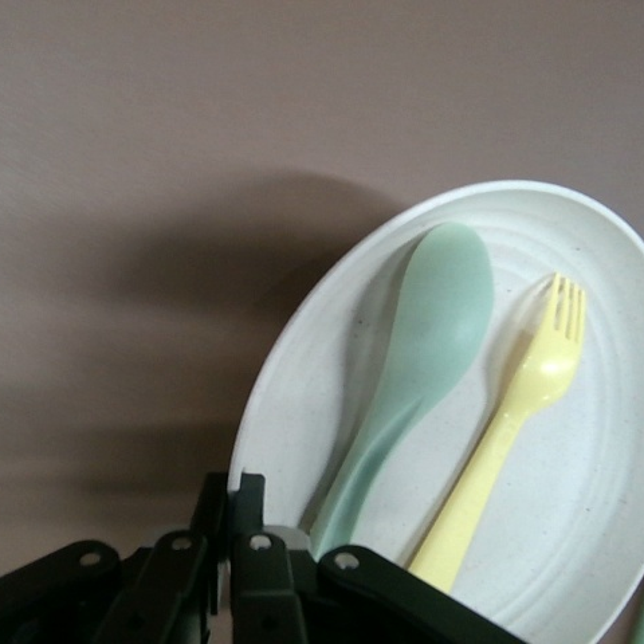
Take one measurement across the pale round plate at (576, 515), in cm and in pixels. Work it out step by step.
Actual span ≈ 13.6 cm
Edges: (435, 511), (579, 194)
Apparent span = √((579 - 435)² + (511 - 194)²) = 348 px
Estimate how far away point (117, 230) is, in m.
0.198
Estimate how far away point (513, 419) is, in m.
0.217
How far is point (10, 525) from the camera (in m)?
0.202
